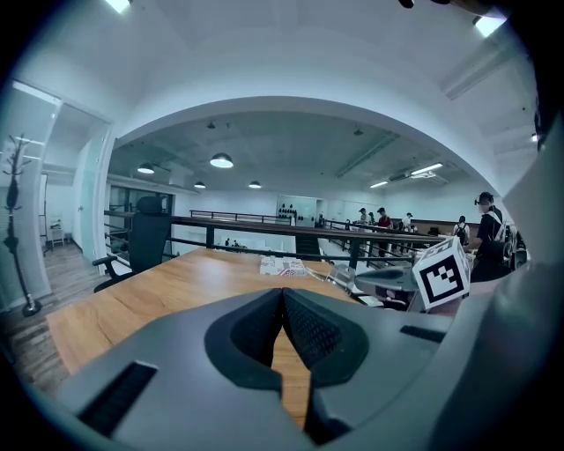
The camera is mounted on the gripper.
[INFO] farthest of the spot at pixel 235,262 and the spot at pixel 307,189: spot at pixel 307,189
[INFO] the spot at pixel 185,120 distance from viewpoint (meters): 1.231
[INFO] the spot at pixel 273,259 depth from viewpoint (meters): 0.834
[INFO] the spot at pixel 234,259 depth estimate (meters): 0.871
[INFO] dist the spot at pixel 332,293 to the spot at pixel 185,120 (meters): 2.346
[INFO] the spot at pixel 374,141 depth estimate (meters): 3.467
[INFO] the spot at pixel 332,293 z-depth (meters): 0.543
